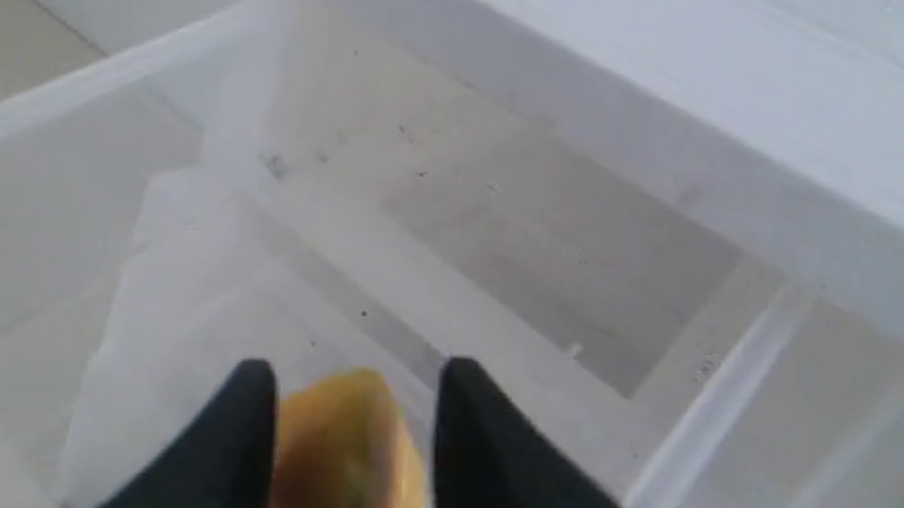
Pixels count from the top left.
**The distance from the gripper fingertips to the yellow sponge at 335,492 is what, in inches?**
That's about 0.5 inches.

